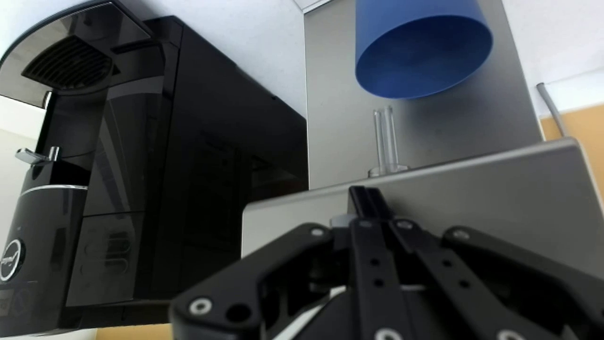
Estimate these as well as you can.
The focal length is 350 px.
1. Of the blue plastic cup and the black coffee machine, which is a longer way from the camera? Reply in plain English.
When the blue plastic cup and the black coffee machine are compared by camera distance, the farther is the black coffee machine.
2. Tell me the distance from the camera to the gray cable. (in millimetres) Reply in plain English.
In this image, the depth of the gray cable is roughly 555 mm.
